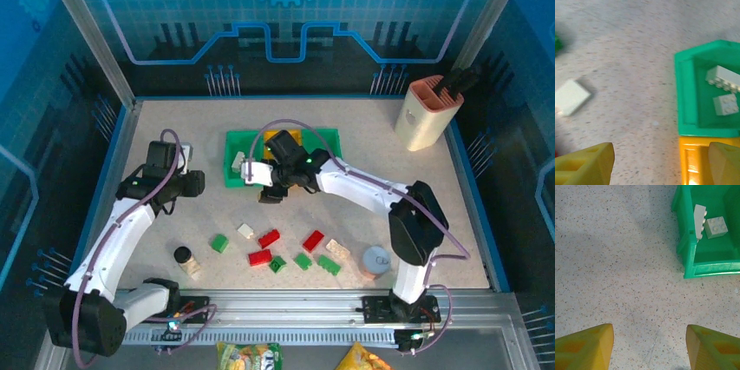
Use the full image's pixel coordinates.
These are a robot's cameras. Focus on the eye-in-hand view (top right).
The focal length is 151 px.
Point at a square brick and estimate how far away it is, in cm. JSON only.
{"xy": [726, 104], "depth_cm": 24.6}
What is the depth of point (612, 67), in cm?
22.5
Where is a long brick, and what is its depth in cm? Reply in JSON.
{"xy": [727, 78], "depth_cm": 24.0}
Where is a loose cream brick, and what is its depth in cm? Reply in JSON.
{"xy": [568, 97], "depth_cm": 18.8}
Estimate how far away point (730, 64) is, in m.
0.253
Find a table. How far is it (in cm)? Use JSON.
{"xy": [631, 57], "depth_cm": 23.5}
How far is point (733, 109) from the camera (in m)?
0.248
